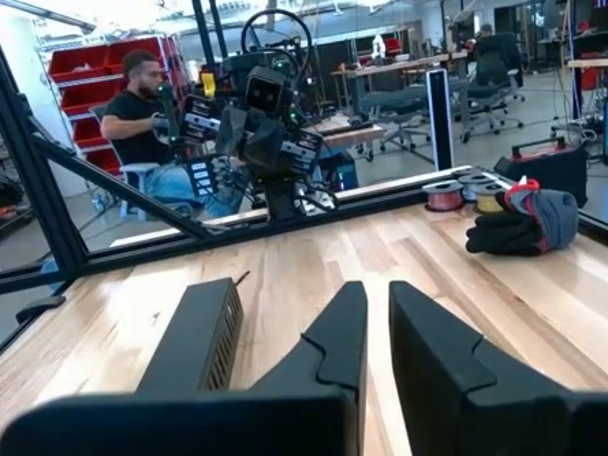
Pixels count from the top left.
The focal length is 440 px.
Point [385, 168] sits 401 cm from the camera.
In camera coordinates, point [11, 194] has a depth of 71 cm.
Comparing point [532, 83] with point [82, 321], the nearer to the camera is point [82, 321].
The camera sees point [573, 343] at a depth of 34 cm.
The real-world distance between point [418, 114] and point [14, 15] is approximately 389 cm.
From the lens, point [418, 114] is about 460 cm away.
